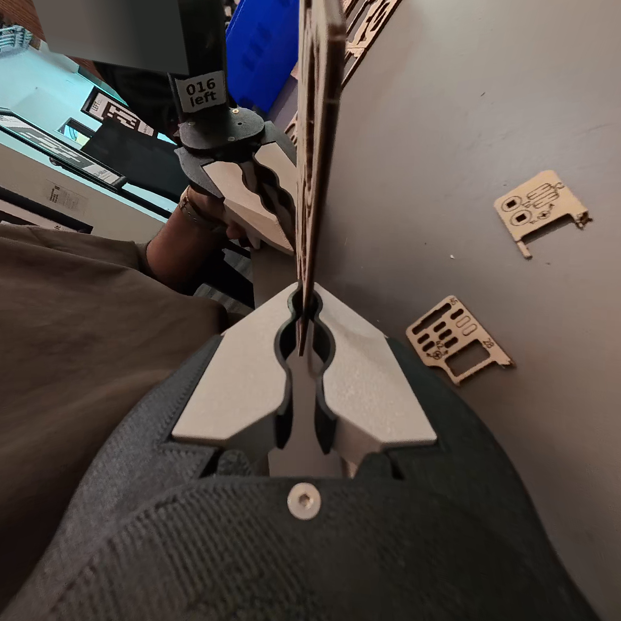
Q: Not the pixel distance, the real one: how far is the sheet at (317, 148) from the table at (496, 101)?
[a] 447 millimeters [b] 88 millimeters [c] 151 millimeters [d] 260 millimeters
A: c
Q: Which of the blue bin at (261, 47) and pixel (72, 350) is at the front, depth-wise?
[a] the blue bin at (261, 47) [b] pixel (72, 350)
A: b
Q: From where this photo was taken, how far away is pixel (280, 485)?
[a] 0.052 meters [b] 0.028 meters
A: a
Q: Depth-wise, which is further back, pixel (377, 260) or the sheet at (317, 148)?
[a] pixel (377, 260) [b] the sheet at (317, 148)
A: a
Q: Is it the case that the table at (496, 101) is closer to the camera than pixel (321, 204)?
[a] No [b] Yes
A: a
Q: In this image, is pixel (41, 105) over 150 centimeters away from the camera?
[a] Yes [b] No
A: a
